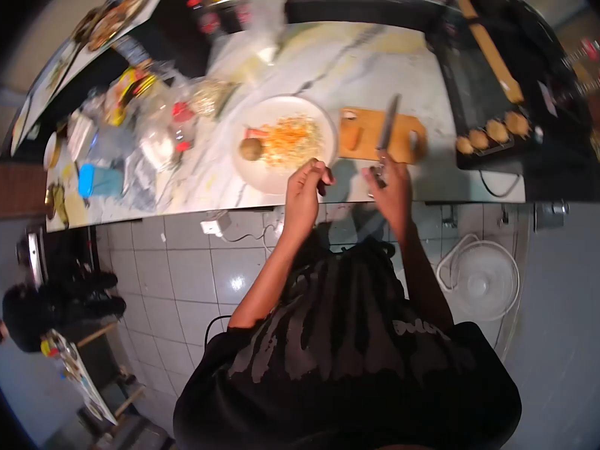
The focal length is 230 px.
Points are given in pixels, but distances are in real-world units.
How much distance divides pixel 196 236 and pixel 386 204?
4.699 feet

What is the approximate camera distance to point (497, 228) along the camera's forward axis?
1275mm

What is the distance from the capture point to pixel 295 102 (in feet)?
1.79

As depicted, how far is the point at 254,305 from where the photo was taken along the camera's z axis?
1.222 feet

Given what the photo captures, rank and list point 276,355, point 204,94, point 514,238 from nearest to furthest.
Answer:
point 276,355, point 204,94, point 514,238

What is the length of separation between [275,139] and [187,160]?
0.27 m

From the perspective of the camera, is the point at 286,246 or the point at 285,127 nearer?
the point at 286,246

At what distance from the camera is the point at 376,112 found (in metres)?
0.52

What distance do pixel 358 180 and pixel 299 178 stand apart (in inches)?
9.80

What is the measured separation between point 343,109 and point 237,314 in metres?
0.53

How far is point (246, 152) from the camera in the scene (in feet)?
1.69

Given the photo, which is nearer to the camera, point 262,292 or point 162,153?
point 262,292

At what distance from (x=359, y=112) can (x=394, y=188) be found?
9.44 inches

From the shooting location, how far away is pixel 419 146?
0.52 metres

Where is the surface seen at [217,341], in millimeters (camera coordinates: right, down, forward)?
(-146, 199, 343)

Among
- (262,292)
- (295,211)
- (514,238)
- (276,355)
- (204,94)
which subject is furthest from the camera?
(514,238)

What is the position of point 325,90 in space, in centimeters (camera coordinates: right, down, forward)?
(6.3, -36.3, 54.1)

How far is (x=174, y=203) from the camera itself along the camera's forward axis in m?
0.59

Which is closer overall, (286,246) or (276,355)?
(276,355)

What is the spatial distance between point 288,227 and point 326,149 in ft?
0.90

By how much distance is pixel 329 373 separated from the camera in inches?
7.14

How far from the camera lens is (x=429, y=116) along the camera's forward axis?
0.52m

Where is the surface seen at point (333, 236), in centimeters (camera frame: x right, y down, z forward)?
(20.5, 6.9, 141.8)
